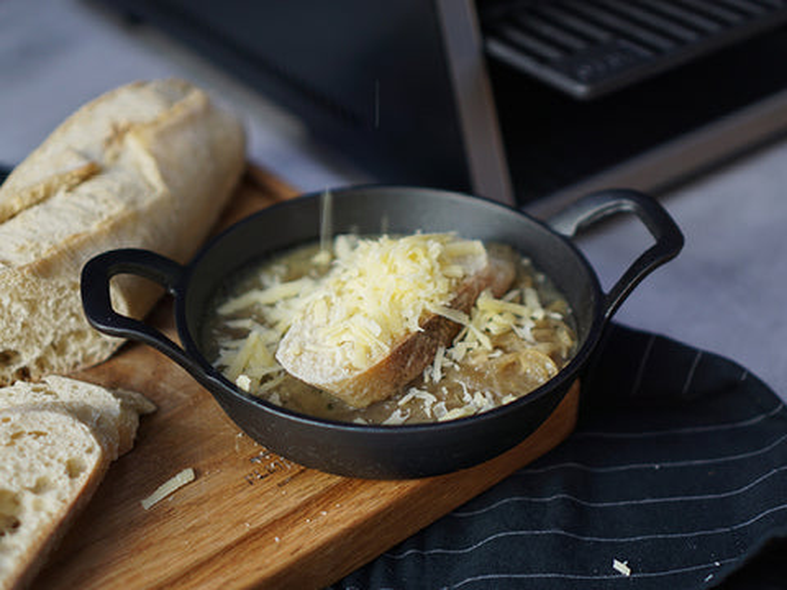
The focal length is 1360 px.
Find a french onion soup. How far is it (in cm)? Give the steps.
Pixel: (391, 328)
Edges: (204, 335), (571, 325)
Size in pixels = √((571 − 204)² + (335 − 325)²) = 367 px
True size ≈ 15.1 cm
Distance from the camera = focal length × true size / size in pixels = 1360 × 15.1 / 367 = 56.0 cm
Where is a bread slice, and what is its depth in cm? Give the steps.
Pixel: (407, 343)
Edges: (294, 376), (514, 259)
Size in pixels = √((514 − 294)² + (376 − 259)²) = 249 px
True size ≈ 10.0 cm
Distance from the camera = focal length × true size / size in pixels = 1360 × 10.0 / 249 = 54.6 cm
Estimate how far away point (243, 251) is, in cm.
62.8
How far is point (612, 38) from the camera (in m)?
0.662
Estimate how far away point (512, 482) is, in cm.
57.6
